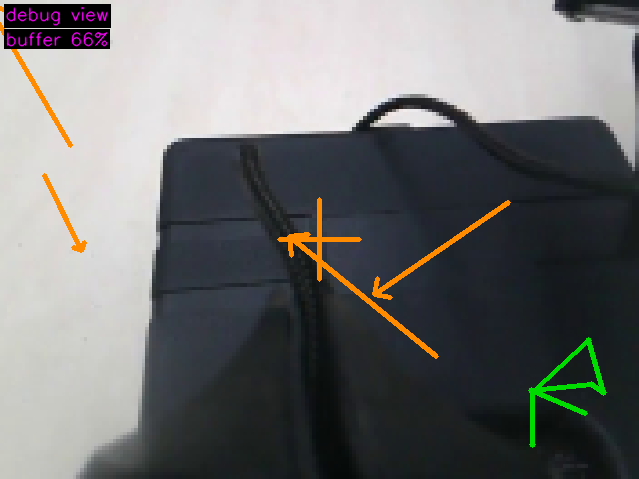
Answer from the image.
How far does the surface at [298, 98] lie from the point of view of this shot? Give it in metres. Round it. Somewhere near 0.42 m.
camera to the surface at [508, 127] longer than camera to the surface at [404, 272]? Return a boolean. true
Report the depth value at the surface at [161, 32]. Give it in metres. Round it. I'd estimate 0.46 m.
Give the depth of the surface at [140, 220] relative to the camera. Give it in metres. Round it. 0.35 m, roughly.
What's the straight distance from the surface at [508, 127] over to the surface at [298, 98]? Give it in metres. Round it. Straight line: 0.17 m.
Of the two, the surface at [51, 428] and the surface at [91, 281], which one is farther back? the surface at [91, 281]
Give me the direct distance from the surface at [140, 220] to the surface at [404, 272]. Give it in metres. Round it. 0.19 m
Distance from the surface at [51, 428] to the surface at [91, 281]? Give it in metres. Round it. Straight line: 0.09 m.
